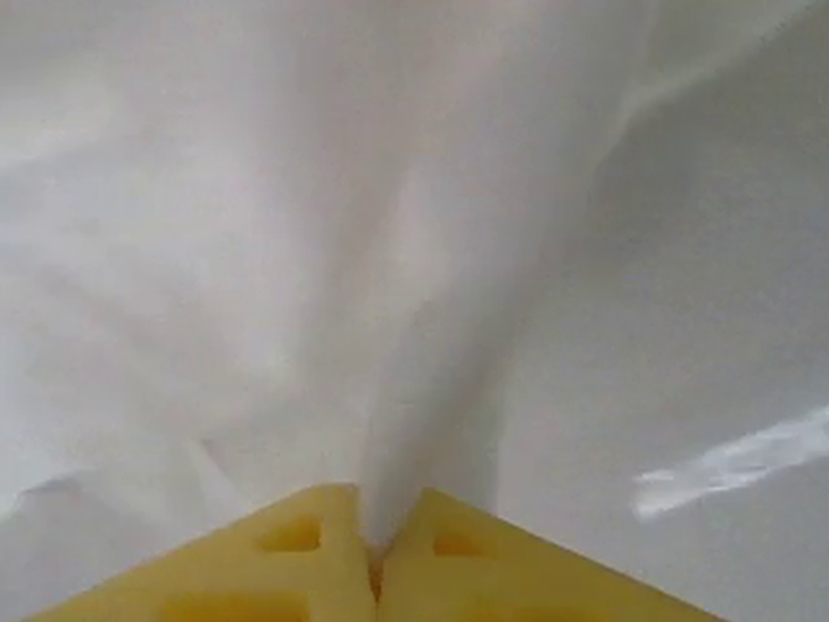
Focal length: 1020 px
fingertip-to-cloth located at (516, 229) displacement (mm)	18 right, then 4 up, then 51 forward
